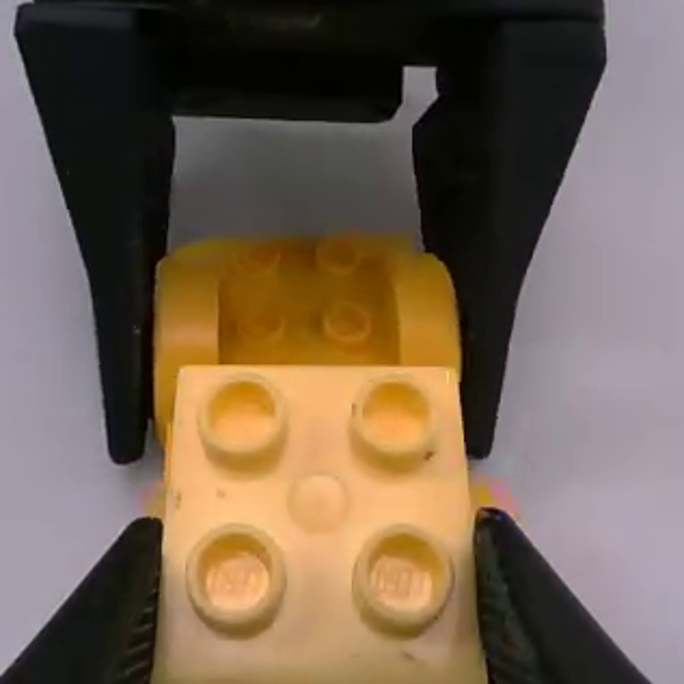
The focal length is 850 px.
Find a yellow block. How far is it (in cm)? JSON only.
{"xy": [316, 641], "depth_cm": 8.1}
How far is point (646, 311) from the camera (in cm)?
19.7
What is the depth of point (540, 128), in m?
0.142
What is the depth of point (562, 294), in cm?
19.9
